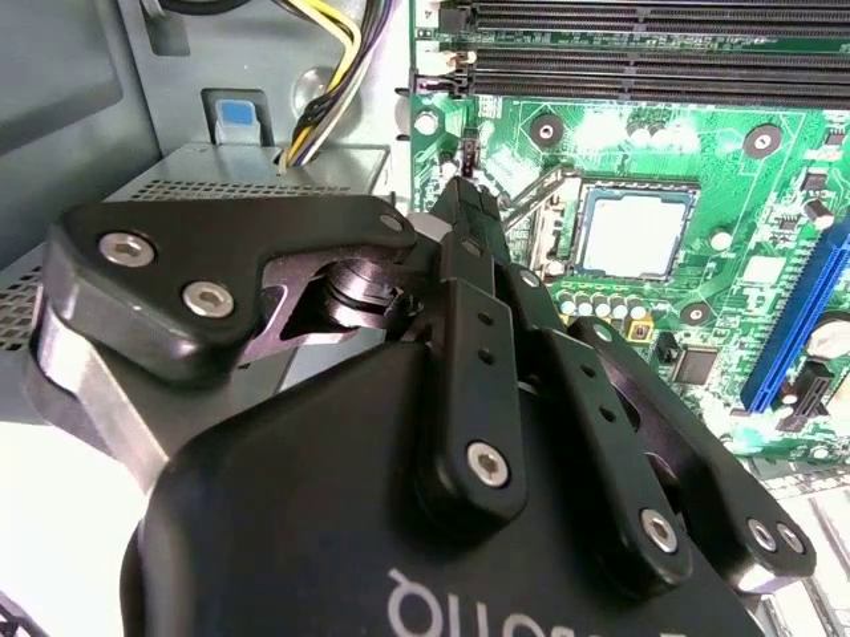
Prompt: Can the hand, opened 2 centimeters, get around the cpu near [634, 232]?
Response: no

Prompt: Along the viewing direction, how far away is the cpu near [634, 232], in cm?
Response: around 20.3 centimeters

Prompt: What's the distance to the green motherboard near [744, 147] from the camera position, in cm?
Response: around 18.5 centimeters

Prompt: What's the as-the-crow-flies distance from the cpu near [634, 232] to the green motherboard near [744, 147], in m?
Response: around 0.046 meters

